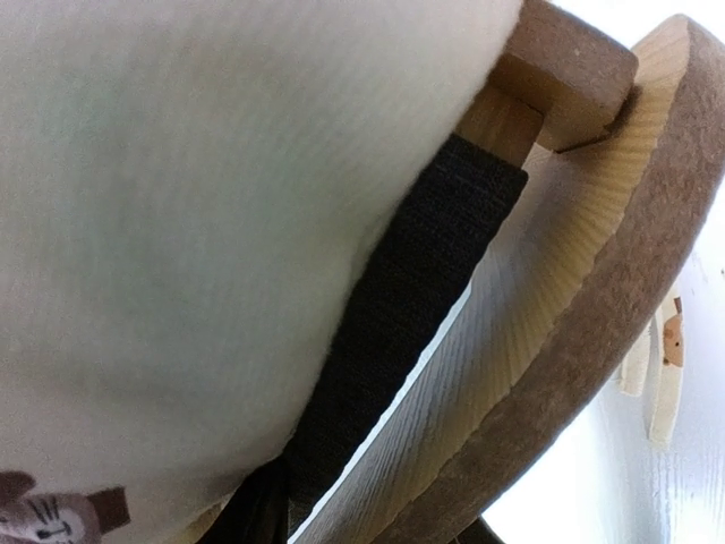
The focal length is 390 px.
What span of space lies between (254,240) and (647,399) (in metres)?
0.172

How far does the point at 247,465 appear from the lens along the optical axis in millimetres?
79

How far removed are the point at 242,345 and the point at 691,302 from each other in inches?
6.52

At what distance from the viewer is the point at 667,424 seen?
12.9 cm

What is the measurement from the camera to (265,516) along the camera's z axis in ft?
0.213

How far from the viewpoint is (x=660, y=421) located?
0.130 m

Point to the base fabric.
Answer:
[419, 285]

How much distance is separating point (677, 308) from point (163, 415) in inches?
6.99

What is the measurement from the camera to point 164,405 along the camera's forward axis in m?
0.063

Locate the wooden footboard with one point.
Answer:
[544, 307]

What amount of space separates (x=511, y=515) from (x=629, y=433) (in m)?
0.073

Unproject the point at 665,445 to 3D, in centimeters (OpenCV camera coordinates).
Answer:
(14.7, 8.2, 13.1)

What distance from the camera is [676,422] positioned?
0.127 meters

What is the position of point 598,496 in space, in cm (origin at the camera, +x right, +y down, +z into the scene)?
(12.2, 11.3, 14.7)

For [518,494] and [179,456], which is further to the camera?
[518,494]

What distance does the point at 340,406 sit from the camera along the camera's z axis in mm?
79

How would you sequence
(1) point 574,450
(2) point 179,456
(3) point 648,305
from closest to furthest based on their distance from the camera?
(3) point 648,305 < (2) point 179,456 < (1) point 574,450

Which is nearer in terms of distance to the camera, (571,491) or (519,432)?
(519,432)

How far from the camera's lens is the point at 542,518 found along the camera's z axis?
0.159m
